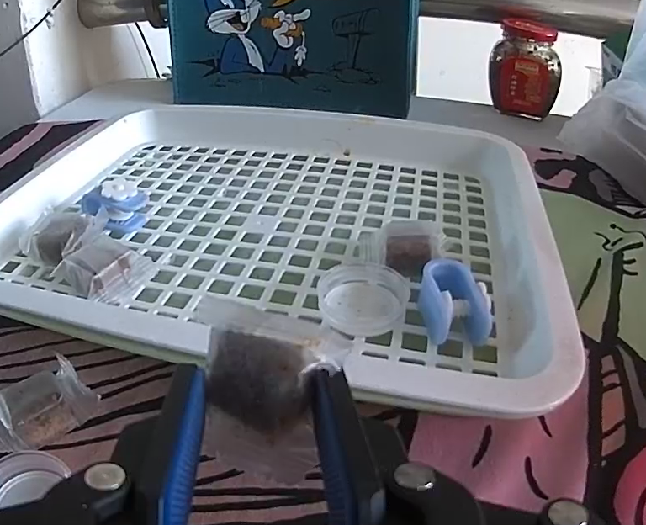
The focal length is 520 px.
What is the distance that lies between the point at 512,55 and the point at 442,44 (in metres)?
1.095

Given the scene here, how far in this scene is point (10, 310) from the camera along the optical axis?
0.190 meters

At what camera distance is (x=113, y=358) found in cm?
21.7

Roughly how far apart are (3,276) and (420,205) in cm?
25.0

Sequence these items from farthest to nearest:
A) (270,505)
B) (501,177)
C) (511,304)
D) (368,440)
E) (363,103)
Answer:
1. (363,103)
2. (501,177)
3. (511,304)
4. (270,505)
5. (368,440)

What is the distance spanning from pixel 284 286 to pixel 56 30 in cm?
50.9

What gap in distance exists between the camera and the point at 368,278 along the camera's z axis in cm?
24.9

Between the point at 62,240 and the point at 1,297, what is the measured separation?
59 mm

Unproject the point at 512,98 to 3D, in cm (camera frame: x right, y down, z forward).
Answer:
(20.6, -17.0, 50.5)

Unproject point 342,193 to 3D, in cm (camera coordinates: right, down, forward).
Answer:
(1.3, -4.4, 32.7)

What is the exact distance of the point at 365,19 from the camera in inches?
18.07

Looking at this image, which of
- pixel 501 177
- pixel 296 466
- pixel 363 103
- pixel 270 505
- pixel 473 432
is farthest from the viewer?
pixel 363 103

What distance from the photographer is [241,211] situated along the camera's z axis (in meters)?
0.306

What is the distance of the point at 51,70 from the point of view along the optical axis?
21.10 inches

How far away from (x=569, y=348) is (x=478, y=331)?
0.135 feet

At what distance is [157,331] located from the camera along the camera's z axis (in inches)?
7.07

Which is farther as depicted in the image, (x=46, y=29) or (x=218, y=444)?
(x=46, y=29)

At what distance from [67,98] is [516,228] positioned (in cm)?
56.1

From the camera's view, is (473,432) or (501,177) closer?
(473,432)

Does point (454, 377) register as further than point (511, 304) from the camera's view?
No

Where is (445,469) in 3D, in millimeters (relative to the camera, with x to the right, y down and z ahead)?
(47, 76, 177)

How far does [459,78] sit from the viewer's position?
59.71 inches

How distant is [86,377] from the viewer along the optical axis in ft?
0.678
